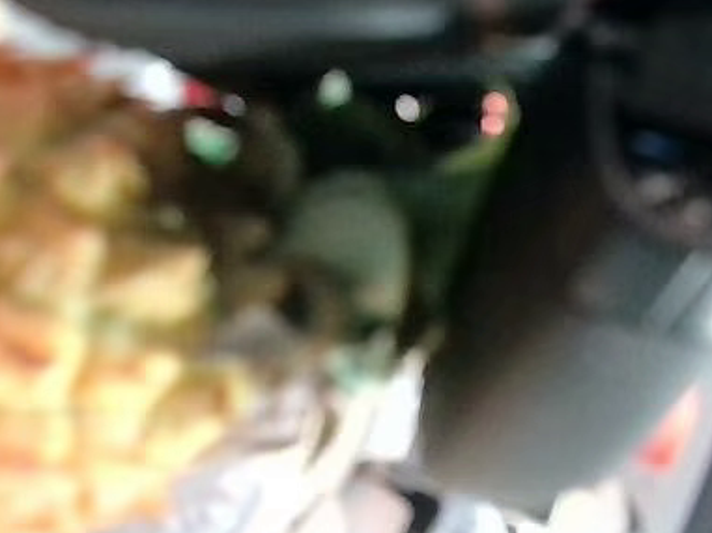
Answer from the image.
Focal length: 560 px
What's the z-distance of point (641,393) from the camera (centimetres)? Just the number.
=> 6.2
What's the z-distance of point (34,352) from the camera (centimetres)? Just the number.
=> 7.4
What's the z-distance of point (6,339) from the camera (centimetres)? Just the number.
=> 7.4
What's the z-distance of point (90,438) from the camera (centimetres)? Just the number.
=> 7.8
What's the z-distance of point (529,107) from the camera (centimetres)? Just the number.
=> 6.7
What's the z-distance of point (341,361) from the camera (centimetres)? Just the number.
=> 8.6
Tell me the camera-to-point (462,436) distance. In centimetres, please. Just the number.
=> 8.6
